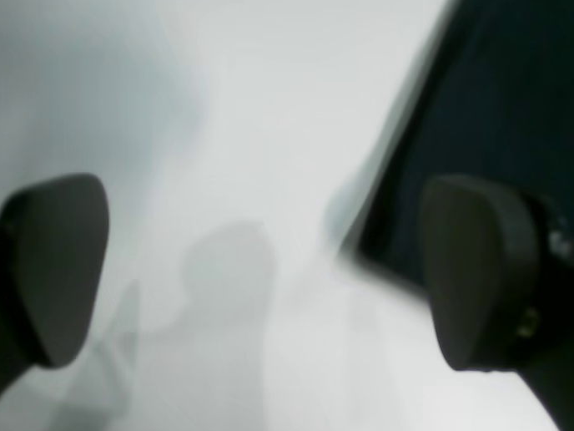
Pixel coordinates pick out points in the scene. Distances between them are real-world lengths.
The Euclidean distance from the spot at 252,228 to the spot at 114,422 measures 3.7 inches.
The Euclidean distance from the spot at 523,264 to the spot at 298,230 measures 5.2 inches.
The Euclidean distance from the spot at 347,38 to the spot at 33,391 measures 7.9 inches.
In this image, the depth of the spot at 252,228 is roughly 7.7 inches.
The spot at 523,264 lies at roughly 2.8 inches from the camera.
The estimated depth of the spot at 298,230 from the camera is 7.8 inches.
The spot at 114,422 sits 7.0 inches from the camera.
